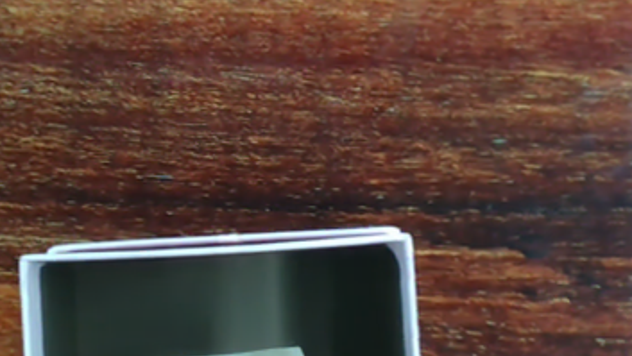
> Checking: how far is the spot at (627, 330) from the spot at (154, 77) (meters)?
They're about 0.25 m apart.
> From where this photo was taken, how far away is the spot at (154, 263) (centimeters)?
The spot at (154, 263) sits about 36 cm away.
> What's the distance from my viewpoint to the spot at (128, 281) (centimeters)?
I'd say 36 cm.
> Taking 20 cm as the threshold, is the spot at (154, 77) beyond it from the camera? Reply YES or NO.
YES.
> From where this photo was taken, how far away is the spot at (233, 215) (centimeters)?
38 cm, roughly.
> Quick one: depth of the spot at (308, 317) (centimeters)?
The depth is 37 cm.
